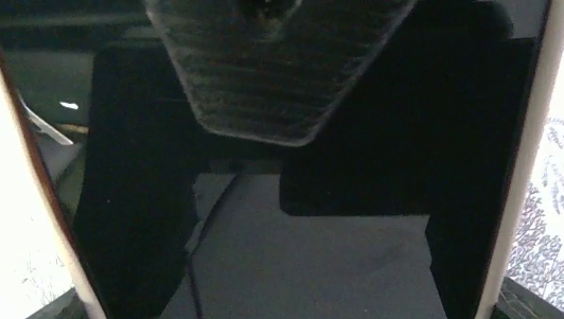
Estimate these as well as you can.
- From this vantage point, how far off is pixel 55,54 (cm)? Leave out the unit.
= 6.5
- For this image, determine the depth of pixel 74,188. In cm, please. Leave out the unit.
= 7.2
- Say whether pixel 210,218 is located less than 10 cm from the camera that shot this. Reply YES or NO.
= YES
